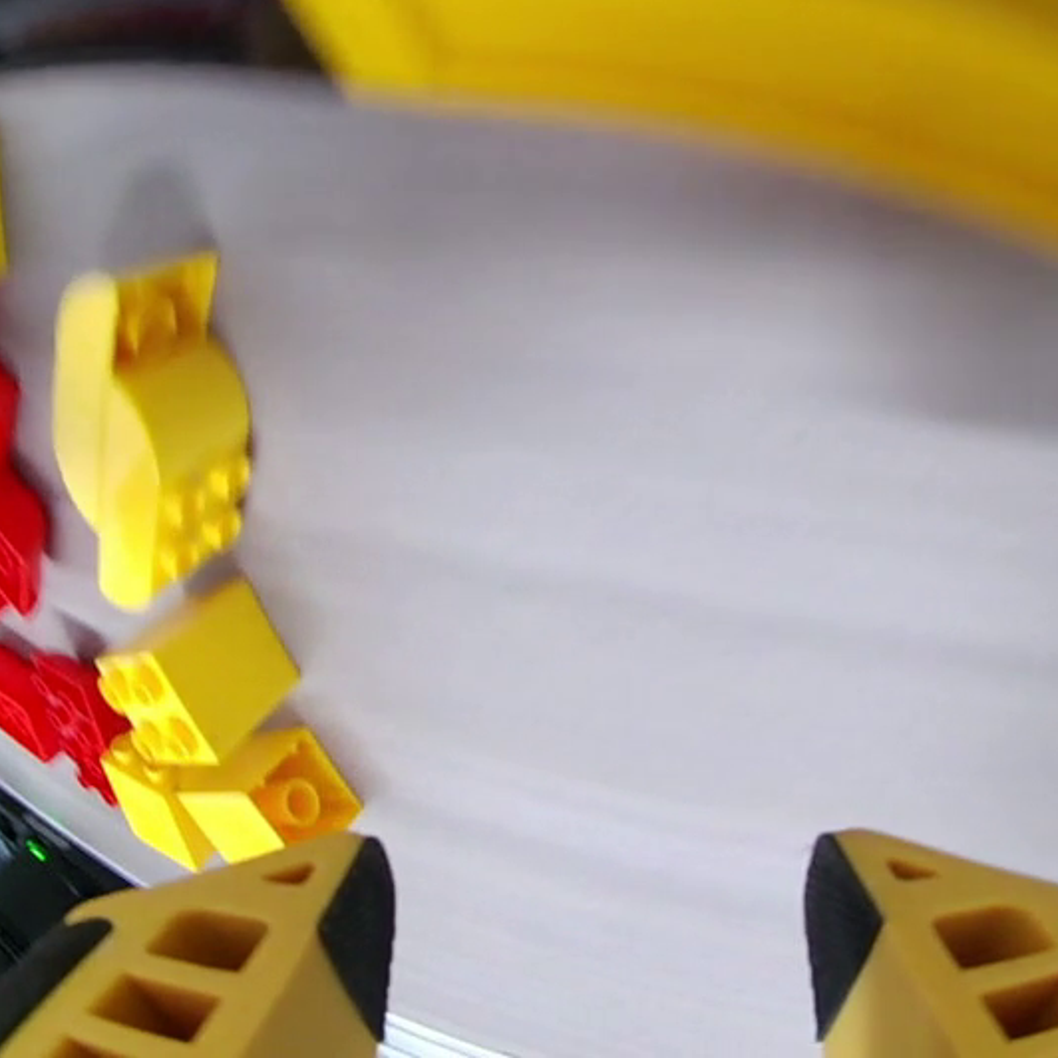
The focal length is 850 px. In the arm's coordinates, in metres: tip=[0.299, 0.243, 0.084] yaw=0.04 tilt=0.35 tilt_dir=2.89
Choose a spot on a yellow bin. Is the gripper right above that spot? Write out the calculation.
Yellow bin: at (780, 28)
Spot straight below the gripper: (756, 588)
Gap right in the image ~ 0.008 m
Gap up in the image ~ 0.092 m
Image right, in the arm's axes = (cos(yaw), sin(yaw)) = (cos(0.04), sin(0.04)) = (0.999, 0.040)
Image up, in the arm's axes = (-sin(yaw), cos(yaw)) = (-0.040, 0.999)
Move = gap right * image right + gap up * image up = 0.008 * (0.999, 0.040) + 0.092 * (-0.040, 0.999) = (0.004, 0.092) m
Target = tip + move = (0.299, 0.243) + (0.004, 0.092) = (0.303, 0.335) m
Length of the move = sqrt(0.004**2 + 0.092**2) = 0.092 m
Lined up (within 0.02 m)? 0.092 >= 0.02, so no
